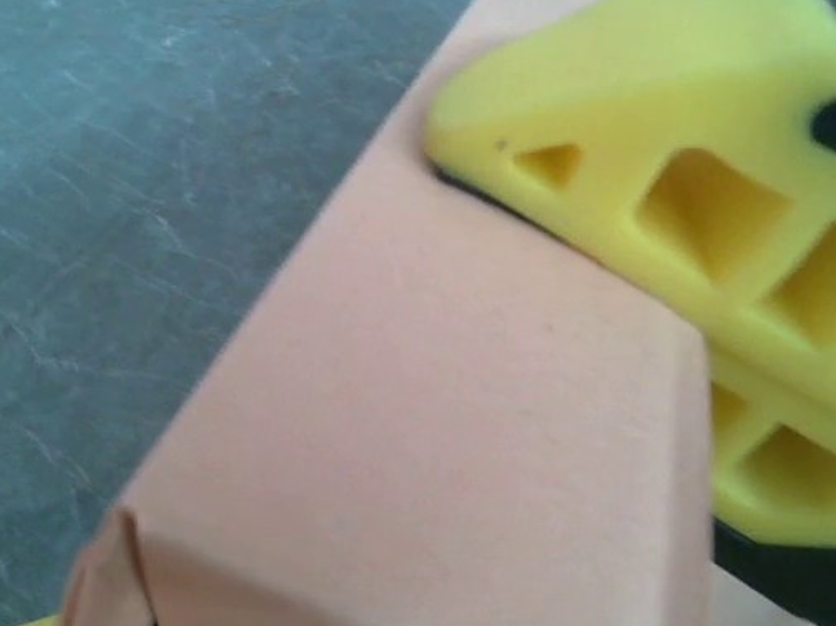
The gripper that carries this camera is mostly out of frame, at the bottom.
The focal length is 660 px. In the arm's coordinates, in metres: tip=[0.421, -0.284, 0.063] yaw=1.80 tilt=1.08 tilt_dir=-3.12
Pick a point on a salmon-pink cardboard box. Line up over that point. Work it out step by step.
Salmon-pink cardboard box: at (411, 540)
Where the gripper would land: (357, 621)
Error right in the picture ≈ -0.016 m (measured in the arm's xy plane; from this camera angle, the point appears right of the landing spot)
Error up in the picture ≈ -0.009 m (measured in the arm's xy plane; from this camera angle, the point appears above the landing spot)
Picture right, in the arm's axes = (cos(yaw), sin(yaw)) = (cos(1.80), sin(1.80)) = (-0.227, 0.974)
Picture up, in the arm's axes = (-sin(yaw), cos(yaw)) = (-0.974, -0.227)
Move = error right × picture right + error up × picture up = -0.016 × (-0.227, 0.974) + (-0.009) × (-0.974, -0.227) = (0.012, -0.014) m
Goal = tip + move = (0.421, -0.284) + (0.012, -0.014) = (0.433, -0.298) m
Distance to move = √(0.012² + (-0.014)²) = 0.018 m
Lined up already (within 0.02 m)? 0.018 < 0.02, so yes
